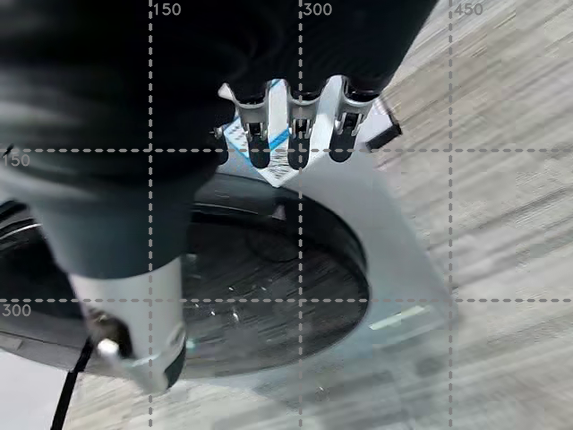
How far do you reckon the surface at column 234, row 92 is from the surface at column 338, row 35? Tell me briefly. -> 5.2 cm
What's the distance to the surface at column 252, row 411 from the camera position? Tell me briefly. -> 65.3 cm or so.
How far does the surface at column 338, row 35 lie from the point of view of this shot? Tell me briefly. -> 6.3 cm from the camera.
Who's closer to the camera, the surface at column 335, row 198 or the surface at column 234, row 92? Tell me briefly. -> The surface at column 234, row 92 is closest.
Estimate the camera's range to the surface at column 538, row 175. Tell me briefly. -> About 52.9 cm.
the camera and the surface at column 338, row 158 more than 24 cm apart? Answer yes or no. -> no
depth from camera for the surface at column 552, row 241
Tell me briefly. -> 47.6 cm or so.
